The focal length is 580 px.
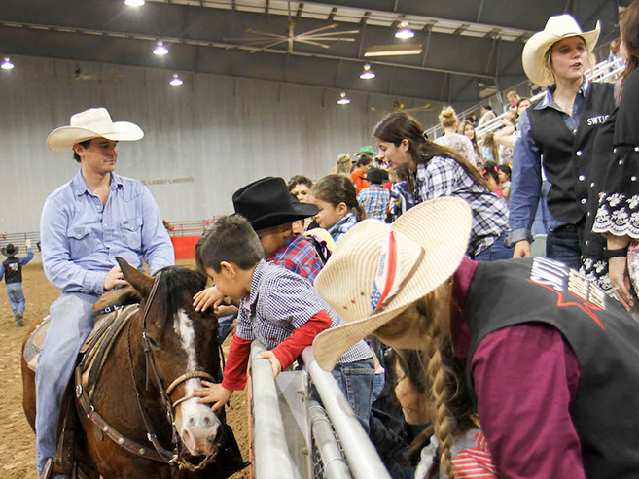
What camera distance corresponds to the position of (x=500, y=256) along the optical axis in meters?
3.88

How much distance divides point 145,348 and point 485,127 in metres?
13.1

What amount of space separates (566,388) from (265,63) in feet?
90.1

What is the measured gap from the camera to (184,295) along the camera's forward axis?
9.75 feet

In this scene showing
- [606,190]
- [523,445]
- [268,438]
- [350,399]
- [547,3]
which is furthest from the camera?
[547,3]

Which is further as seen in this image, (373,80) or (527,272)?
(373,80)

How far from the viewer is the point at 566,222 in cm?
281

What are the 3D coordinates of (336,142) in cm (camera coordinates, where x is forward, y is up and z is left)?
(2944, 496, -85)

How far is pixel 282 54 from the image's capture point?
2679 centimetres

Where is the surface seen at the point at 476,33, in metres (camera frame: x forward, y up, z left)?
(19.96, 7.16, -5.44)

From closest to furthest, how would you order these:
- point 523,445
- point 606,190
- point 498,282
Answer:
point 523,445 < point 498,282 < point 606,190

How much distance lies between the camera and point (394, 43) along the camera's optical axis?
2093cm

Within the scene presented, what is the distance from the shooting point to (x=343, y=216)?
499cm

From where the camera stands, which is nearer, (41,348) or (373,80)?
(41,348)

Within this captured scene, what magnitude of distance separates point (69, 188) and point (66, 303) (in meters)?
0.82

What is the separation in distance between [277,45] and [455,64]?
7442 mm

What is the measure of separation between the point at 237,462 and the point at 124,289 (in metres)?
1.26

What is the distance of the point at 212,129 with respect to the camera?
28.8 metres

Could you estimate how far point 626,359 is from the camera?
44.1 inches

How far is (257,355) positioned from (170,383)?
85 centimetres

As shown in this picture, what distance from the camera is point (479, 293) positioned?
4.18 feet

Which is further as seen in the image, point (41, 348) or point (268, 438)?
point (41, 348)

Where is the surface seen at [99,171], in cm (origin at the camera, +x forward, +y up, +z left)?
(402, 47, 152)
